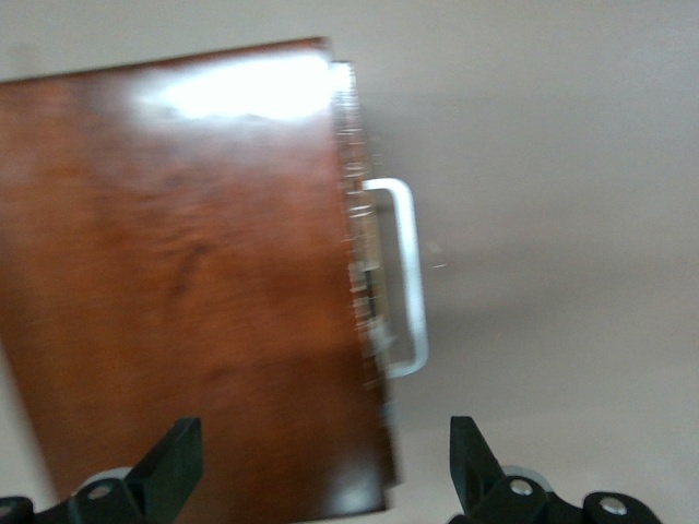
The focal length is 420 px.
[INFO] required vertical fingertip shift to the handle at pixel (407, 272), wrist frame (cm): up: 2.6
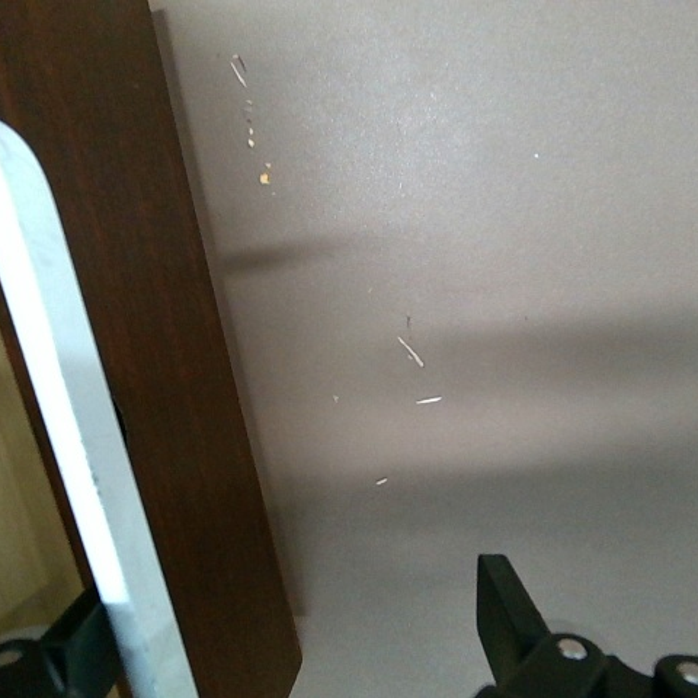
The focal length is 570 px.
[INFO] required vertical fingertip shift to the handle at pixel (38, 364), wrist frame (cm): up: 6.5
